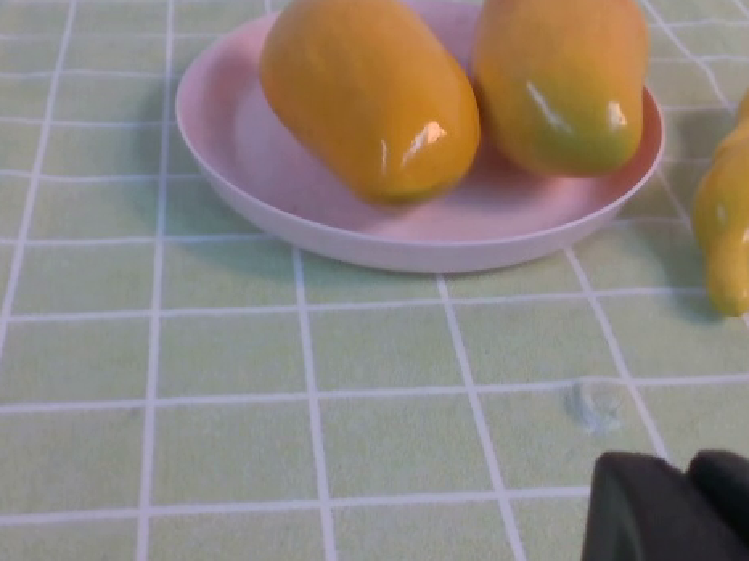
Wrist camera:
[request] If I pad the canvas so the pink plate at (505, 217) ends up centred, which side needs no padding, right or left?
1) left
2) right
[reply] 1
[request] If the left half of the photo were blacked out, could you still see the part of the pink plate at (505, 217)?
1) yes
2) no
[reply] 1
